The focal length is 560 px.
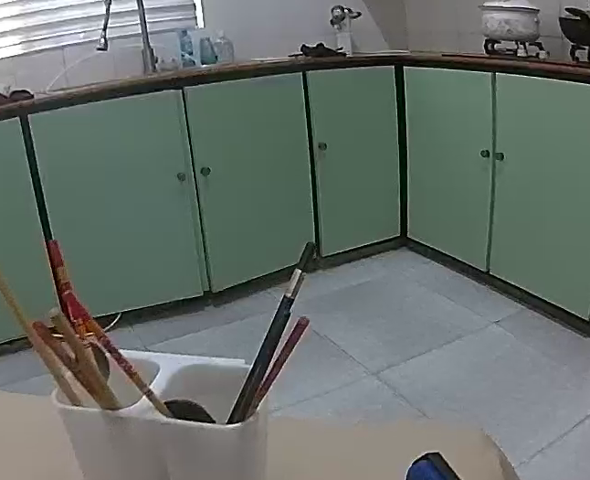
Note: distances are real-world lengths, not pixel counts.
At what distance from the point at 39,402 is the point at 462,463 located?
0.442 meters

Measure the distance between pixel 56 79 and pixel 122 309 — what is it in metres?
0.954

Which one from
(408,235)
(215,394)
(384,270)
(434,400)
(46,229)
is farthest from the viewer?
(408,235)

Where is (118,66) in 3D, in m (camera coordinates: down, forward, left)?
(-0.705, 2.083, 0.673)

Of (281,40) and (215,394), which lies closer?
(215,394)

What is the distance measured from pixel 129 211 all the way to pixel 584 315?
145.9 cm

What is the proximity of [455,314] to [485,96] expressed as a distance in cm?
72.0

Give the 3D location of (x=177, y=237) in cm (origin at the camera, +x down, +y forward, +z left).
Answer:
(-1.0, 177.9, 37.6)

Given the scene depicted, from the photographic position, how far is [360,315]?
1.791 metres

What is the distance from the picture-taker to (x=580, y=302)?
158.3 cm

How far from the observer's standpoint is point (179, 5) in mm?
2152

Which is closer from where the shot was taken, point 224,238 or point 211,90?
point 211,90

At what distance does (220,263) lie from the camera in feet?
6.183

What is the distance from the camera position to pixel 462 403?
1.335m

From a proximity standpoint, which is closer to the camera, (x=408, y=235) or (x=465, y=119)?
(x=465, y=119)

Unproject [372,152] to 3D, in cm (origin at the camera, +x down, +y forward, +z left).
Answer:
(-33.7, 213.7, -30.3)

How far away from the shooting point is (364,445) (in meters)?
0.483

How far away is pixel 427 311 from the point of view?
5.914ft

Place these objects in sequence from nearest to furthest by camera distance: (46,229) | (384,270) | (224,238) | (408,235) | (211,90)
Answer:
(46,229), (211,90), (224,238), (384,270), (408,235)

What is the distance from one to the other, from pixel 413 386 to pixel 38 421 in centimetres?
109.3

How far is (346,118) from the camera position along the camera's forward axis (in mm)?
2033

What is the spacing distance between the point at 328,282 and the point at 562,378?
3.054 ft

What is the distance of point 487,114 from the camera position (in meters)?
1.772
